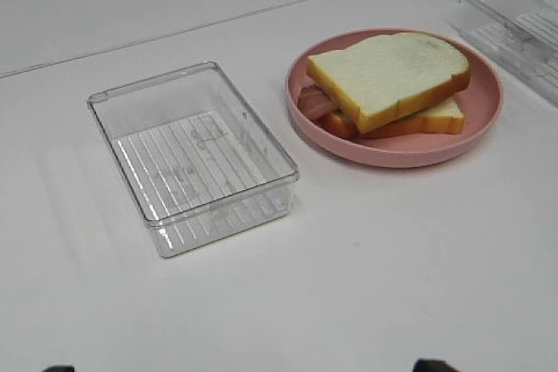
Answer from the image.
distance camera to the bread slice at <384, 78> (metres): 0.539
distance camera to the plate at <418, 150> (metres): 0.540
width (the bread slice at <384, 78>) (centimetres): 13.5
